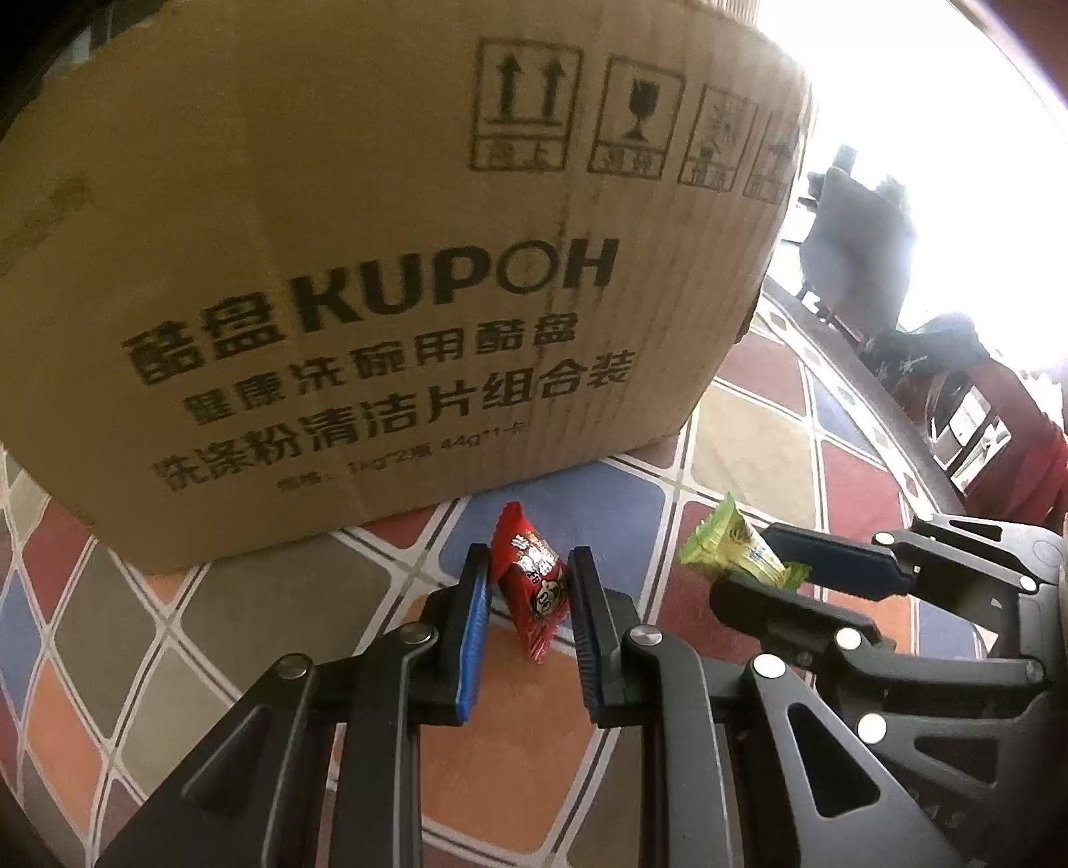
- Which way sideways should the brown cardboard box at (328,263) move so that it sits halfway across the photo horizontally?
- right
- Is the red snack packet too wide for the jaws at an opening of 0.0085 metres? True or false?
- true
- Toward which side of the frame must the red snack packet be moved to get to the brown cardboard box at (328,263)? Say left or right.
- left
- The brown cardboard box at (328,263) is where the red snack packet needs to go. Does it have to move closer to the camera or farther from the camera?
- closer
